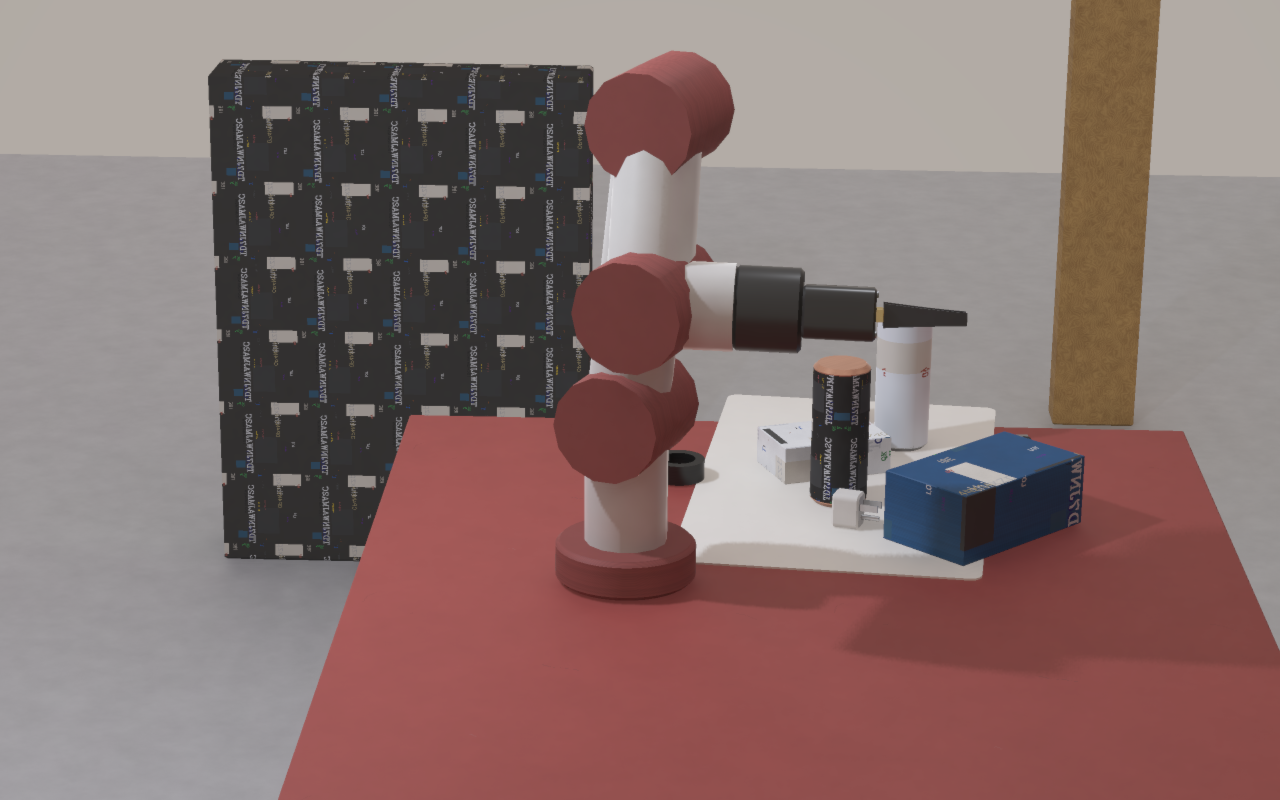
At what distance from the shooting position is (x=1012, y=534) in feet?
8.698

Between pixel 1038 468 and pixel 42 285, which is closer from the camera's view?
pixel 1038 468

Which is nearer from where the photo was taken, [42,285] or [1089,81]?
[1089,81]

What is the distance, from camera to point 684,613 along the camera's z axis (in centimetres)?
250.6

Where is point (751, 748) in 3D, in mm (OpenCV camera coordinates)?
(84, 264, 2250)

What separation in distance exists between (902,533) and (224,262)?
2136 mm

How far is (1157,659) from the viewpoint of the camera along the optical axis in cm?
242.2

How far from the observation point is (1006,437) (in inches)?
108.14

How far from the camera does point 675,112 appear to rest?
2.385 metres

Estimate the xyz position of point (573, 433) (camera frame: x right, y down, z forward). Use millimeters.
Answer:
(-56, 28, 2503)

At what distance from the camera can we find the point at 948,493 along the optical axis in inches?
102.62

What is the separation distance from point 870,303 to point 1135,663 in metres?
0.367

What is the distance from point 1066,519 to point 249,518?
2.243 meters

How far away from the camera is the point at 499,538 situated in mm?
2672

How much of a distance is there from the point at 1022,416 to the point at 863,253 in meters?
1.155

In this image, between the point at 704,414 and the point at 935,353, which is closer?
the point at 704,414

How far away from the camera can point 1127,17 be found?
518.3 cm
